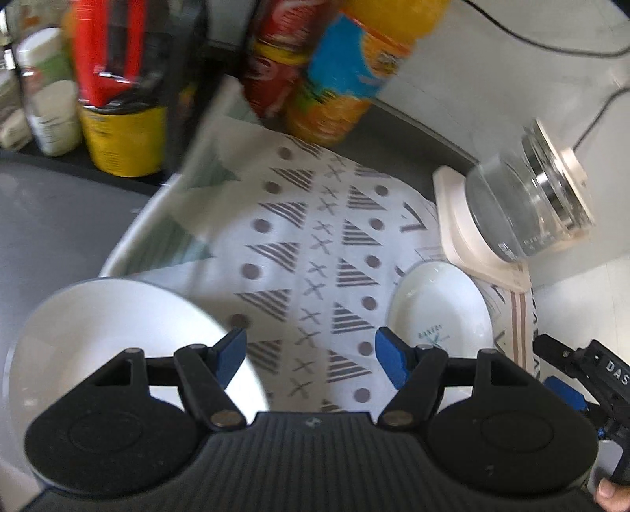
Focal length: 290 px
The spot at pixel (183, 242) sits 233 mm from the camera.
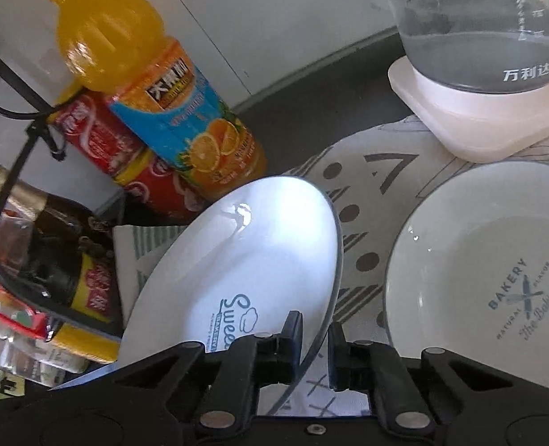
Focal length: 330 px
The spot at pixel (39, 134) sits 250 mm from the camera.
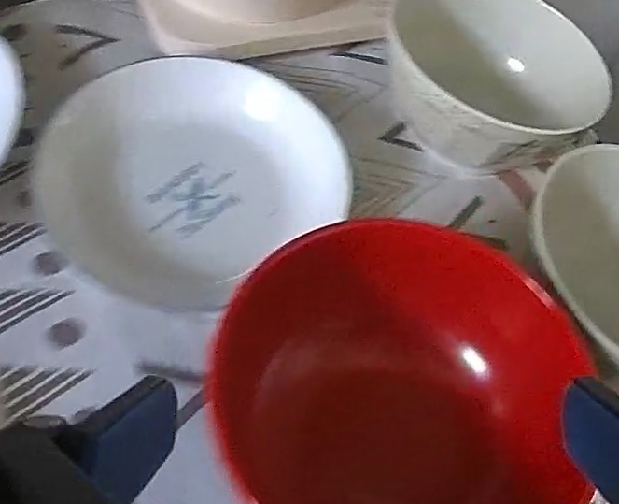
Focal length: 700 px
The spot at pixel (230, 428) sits 252 mm from the camera.
